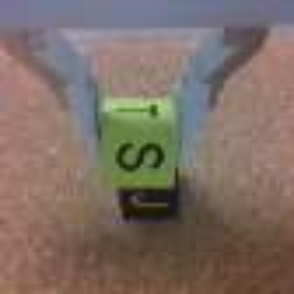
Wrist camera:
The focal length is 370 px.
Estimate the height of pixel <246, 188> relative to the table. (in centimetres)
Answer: 0.0
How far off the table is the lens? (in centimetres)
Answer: 19.7
